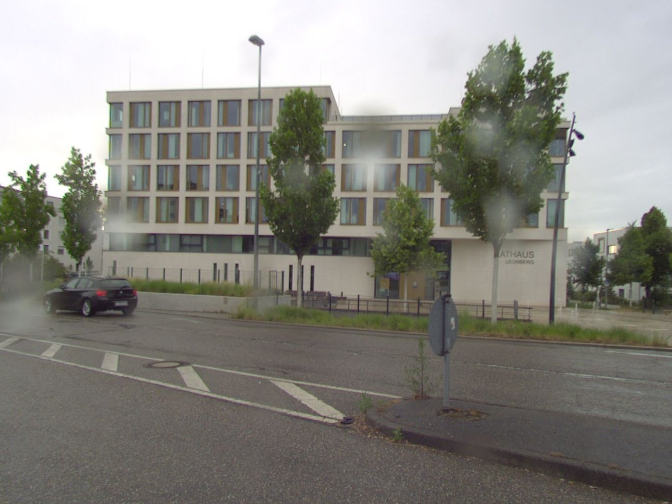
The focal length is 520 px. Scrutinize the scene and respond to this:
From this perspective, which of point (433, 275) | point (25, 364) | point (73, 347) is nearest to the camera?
point (25, 364)

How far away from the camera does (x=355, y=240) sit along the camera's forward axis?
5373cm

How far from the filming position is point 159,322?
1733 cm

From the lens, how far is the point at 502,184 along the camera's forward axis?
568 inches

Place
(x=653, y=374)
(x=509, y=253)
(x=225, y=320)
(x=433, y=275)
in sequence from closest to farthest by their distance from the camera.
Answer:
(x=653, y=374) < (x=225, y=320) < (x=433, y=275) < (x=509, y=253)

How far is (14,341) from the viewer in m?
11.8

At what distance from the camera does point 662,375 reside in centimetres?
799

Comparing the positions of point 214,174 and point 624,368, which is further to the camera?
point 214,174

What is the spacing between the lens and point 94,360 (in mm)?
9140

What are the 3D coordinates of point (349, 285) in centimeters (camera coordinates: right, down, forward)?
(132, 337, 5321)

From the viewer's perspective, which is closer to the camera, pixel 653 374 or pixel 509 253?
pixel 653 374

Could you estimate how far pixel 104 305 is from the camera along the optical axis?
17.2 metres

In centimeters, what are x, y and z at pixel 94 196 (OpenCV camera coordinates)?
(-1209, -271, 2564)

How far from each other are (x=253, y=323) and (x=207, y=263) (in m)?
37.9

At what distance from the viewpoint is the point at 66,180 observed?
25.0m

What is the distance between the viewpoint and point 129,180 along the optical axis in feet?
179

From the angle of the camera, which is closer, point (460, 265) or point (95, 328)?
point (95, 328)

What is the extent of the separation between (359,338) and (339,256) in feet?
151

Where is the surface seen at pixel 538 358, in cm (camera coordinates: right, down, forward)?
(372, 191, 965)

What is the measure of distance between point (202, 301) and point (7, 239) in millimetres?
19687

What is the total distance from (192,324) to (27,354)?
22.3 feet

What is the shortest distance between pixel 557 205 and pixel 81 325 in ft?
59.3

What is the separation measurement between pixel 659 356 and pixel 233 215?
1837 inches
